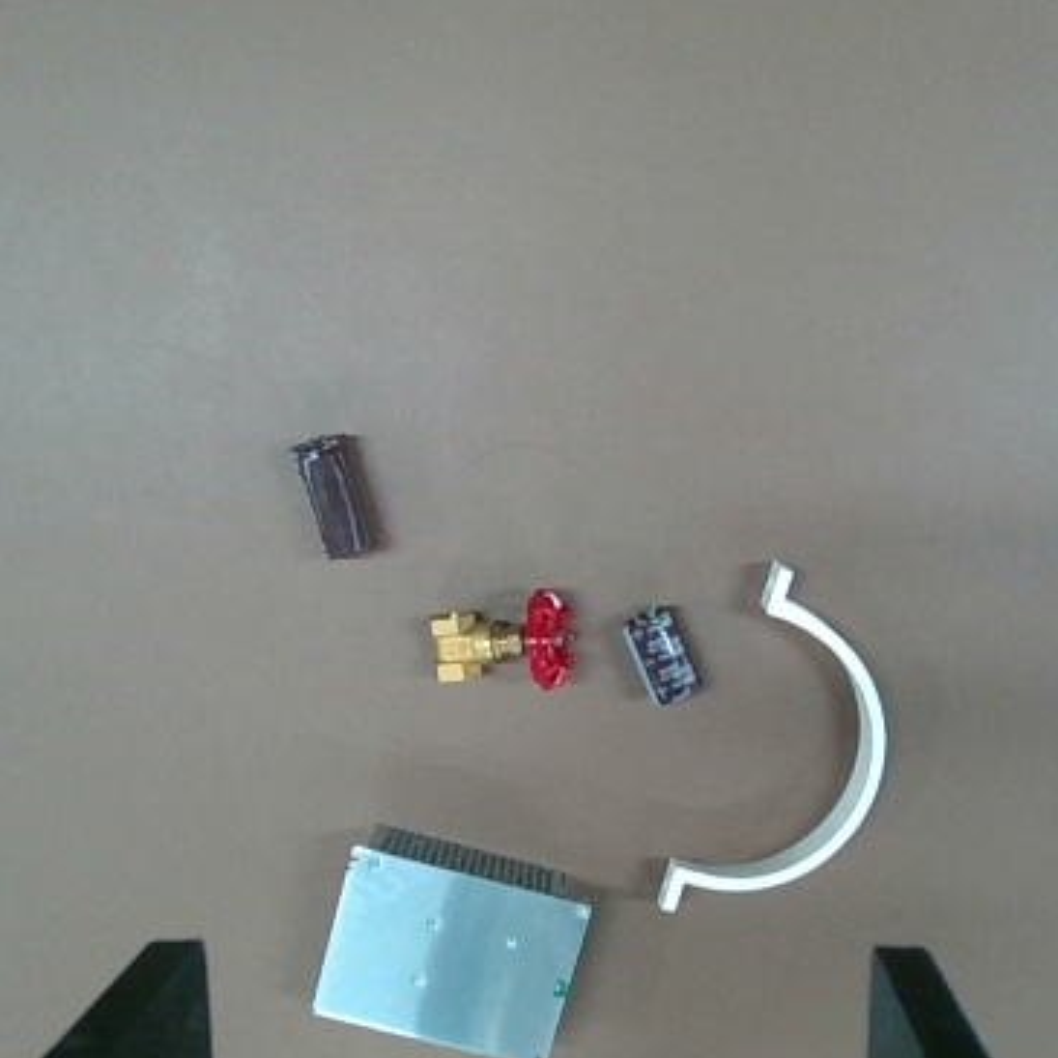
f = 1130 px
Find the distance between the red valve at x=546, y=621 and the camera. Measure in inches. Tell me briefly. In camera coordinates, the red valve at x=546, y=621 has a depth of 22.5 in.
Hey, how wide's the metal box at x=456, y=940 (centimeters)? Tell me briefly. Measured across, the metal box at x=456, y=940 comes to 12.8 cm.
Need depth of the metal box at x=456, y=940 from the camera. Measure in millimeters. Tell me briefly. Looking through the camera, the metal box at x=456, y=940 is about 595 mm away.
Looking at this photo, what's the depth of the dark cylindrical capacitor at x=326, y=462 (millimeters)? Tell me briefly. The dark cylindrical capacitor at x=326, y=462 has a depth from the camera of 574 mm.
